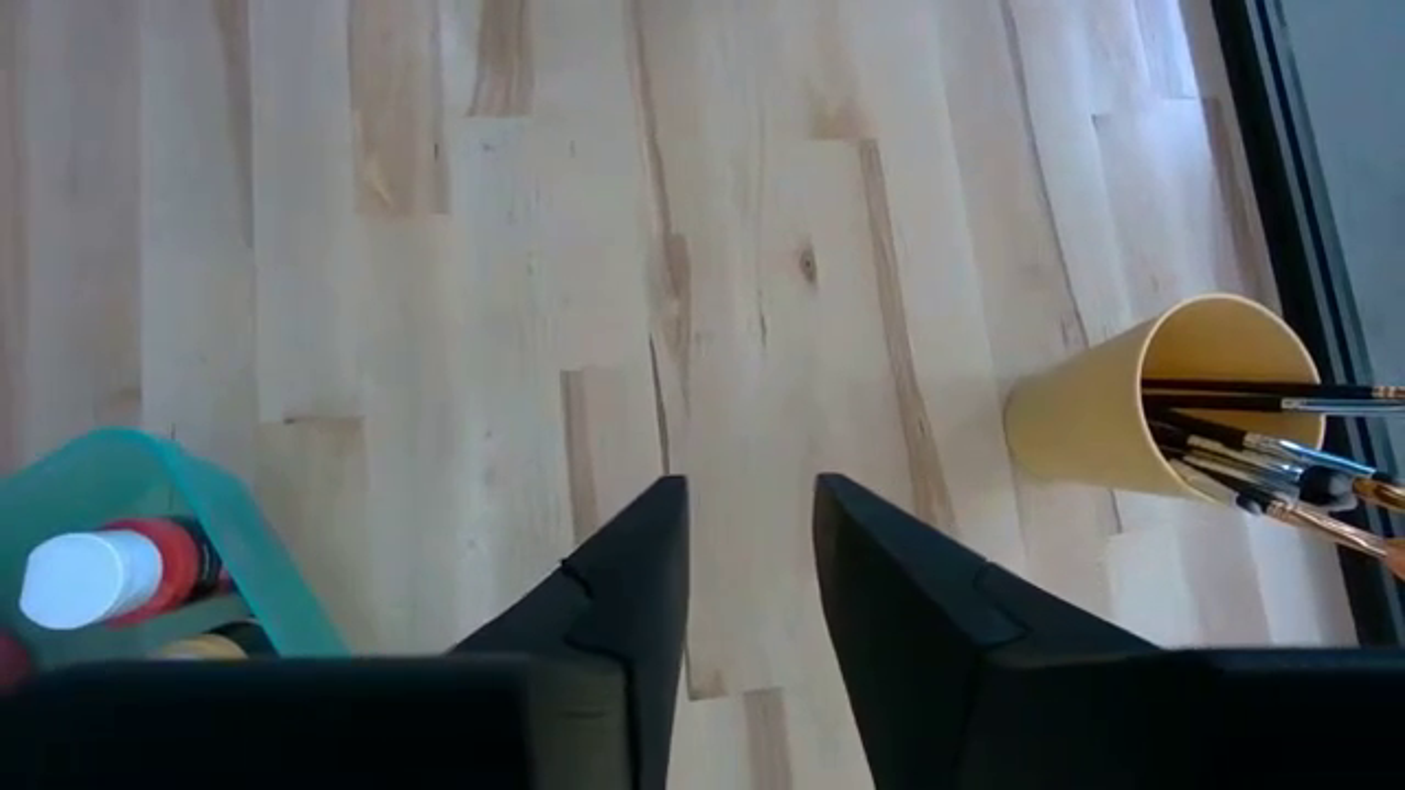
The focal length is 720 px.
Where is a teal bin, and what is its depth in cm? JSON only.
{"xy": [124, 472], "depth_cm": 27.2}
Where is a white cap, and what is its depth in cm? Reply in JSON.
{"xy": [91, 569], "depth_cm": 20.4}
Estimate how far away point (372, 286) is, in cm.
32.7
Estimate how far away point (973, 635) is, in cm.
6.1
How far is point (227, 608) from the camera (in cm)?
29.7
